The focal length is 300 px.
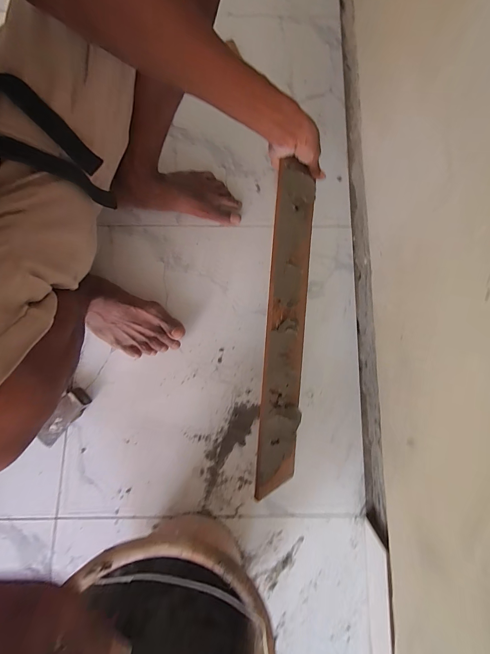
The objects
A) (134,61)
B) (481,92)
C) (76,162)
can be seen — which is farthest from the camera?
(481,92)

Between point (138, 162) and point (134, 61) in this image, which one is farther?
point (138, 162)

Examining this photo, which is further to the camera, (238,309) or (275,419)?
(238,309)

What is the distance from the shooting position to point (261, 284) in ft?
1.816

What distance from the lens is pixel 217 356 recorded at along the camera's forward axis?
0.543 meters

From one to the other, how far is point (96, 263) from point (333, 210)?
465 millimetres

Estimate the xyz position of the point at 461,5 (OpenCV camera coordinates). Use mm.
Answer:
(274, -407, 322)

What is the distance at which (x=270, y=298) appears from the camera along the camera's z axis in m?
0.429

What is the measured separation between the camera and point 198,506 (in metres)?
0.519

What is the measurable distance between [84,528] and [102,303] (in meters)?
0.355

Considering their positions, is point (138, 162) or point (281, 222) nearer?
point (281, 222)

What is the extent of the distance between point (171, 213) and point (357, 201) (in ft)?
1.181

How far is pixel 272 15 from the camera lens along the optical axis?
619mm

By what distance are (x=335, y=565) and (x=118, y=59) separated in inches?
28.53

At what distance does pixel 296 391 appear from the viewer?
0.462 m

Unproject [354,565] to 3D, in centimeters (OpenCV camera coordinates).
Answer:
(17.7, 37.6, 49.2)

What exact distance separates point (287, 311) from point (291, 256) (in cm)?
8.1

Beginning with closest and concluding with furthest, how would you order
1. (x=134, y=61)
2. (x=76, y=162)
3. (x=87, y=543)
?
(x=134, y=61) → (x=76, y=162) → (x=87, y=543)

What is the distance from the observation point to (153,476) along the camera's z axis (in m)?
0.537

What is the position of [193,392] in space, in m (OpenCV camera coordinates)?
(-0.085, 0.111, 0.542)

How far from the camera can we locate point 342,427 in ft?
1.683

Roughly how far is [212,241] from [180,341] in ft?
0.641

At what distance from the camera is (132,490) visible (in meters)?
0.536
